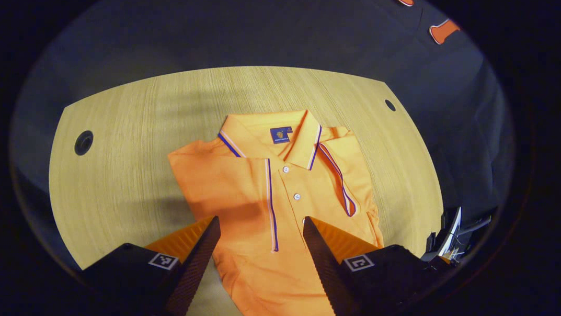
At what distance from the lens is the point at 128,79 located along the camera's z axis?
0.22 metres

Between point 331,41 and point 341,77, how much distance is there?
0.17 metres

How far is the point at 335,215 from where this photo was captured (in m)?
0.25

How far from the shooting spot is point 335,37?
0.28m

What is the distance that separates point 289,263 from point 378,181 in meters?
0.26

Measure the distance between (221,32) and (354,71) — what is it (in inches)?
17.21

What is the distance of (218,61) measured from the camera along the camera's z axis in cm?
29.5

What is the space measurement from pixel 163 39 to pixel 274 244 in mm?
432

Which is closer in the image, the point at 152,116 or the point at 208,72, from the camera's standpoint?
the point at 152,116

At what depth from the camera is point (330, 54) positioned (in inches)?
13.74

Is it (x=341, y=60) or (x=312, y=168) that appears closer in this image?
(x=312, y=168)

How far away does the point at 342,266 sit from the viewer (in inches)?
2.80

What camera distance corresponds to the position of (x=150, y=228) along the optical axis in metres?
0.16

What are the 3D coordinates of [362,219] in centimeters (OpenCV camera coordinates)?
(15.1, 12.7, 25.9)

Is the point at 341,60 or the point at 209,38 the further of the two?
the point at 341,60

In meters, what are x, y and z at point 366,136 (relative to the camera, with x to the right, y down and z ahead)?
(0.209, -0.056, 0.362)

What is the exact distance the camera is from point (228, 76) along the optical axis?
31.5 centimetres

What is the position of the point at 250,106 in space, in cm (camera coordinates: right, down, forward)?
(-5.5, -10.9, 29.7)

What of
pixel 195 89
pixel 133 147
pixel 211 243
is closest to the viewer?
pixel 211 243

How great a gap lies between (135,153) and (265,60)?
35.6 cm

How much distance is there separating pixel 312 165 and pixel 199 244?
220mm

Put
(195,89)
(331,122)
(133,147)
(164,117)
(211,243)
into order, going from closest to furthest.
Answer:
(211,243) → (133,147) → (164,117) → (195,89) → (331,122)

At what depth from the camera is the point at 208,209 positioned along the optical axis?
19.9 centimetres
